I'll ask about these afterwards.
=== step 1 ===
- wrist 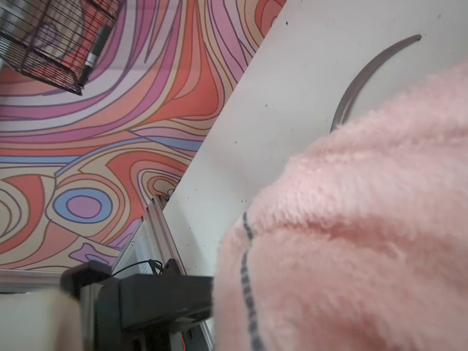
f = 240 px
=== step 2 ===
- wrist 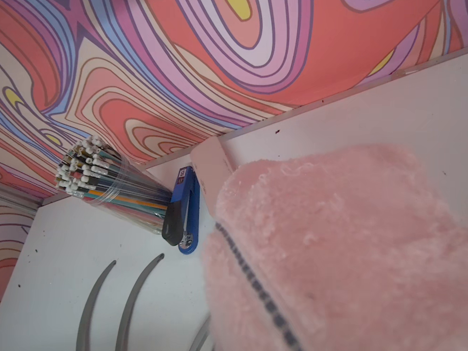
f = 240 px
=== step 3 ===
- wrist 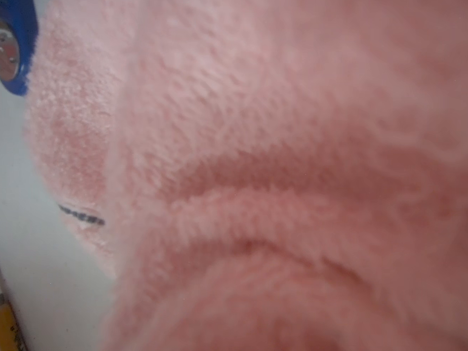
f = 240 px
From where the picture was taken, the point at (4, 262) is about 22 centimeters away.
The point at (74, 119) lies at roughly 10 centimeters from the camera.
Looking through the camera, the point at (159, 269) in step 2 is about 44 centimeters away.
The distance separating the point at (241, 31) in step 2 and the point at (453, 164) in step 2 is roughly 36 centimeters.
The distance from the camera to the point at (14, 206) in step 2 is 72 centimeters.
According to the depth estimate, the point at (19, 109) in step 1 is 48 centimeters from the camera.
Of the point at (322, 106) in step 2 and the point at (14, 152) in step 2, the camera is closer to the point at (322, 106) in step 2.
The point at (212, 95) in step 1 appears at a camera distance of 63 centimeters.
